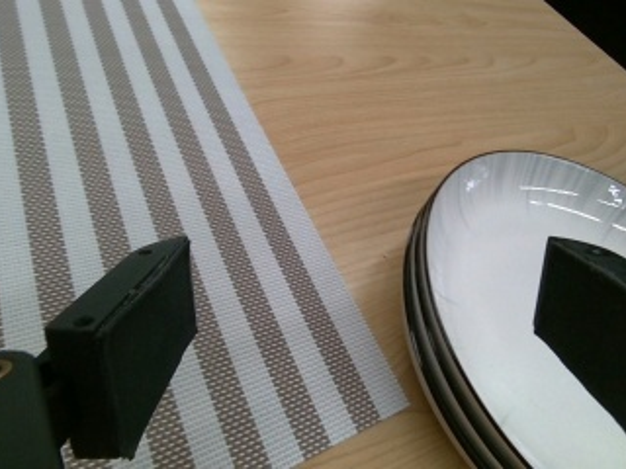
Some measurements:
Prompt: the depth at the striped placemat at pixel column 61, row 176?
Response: 18.8 cm

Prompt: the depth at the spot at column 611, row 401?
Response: 7.4 cm

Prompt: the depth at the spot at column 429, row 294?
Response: 14.6 cm

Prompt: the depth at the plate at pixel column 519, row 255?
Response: 21.4 cm

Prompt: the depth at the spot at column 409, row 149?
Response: 26.9 cm

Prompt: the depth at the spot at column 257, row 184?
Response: 21.6 cm

